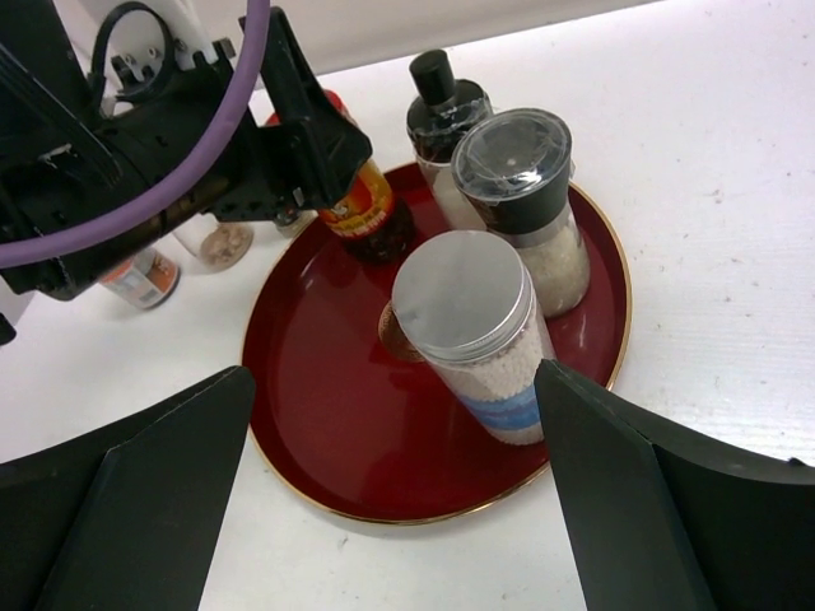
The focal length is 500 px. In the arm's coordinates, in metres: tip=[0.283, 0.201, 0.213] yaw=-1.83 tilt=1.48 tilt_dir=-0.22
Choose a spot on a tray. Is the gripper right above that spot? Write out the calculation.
Tray: pixel (306, 420)
Spot straight below the gripper: (528, 510)
Offset right in the picture ≈ -0.157 m
Offset up in the picture ≈ 0.077 m
Picture right, in the arm's axes = (cos(yaw), sin(yaw)) = (cos(-1.83), sin(-1.83)) = (-0.256, -0.967)
Picture up, in the arm's axes = (-sin(yaw), cos(yaw)) = (0.967, -0.256)
Move = offset right × picture right + offset up × picture up = -0.157 × (-0.256, -0.967) + 0.077 × (0.967, -0.256) = (0.115, 0.132) m
Target = tip + move = (0.283, 0.201) + (0.115, 0.132) = (0.398, 0.333) m
Distance to move = √(0.115² + 0.132²) = 0.175 m
Lined up (within 0.02 m)? 0.175 ≥ 0.02, so no
